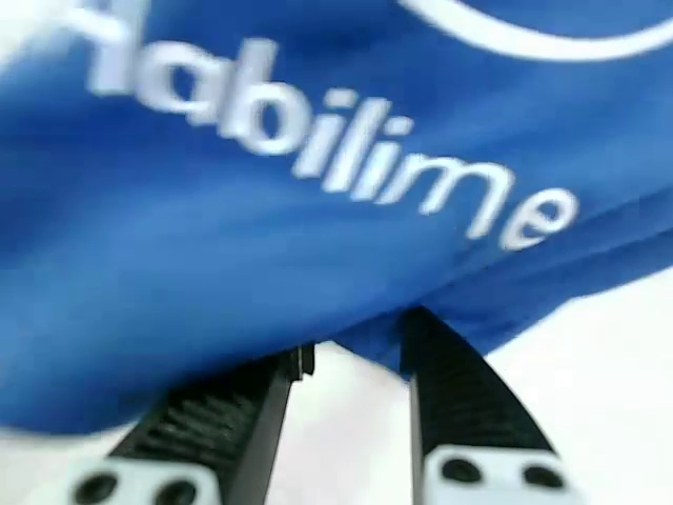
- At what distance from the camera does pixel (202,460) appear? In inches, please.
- around 3.2 inches
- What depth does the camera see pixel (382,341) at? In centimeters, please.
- around 13.8 centimeters
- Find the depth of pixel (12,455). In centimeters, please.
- around 16.2 centimeters
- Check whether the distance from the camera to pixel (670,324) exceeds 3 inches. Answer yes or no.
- yes
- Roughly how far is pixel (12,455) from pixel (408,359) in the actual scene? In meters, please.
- around 0.144 meters
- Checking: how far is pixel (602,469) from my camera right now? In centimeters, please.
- around 15.4 centimeters
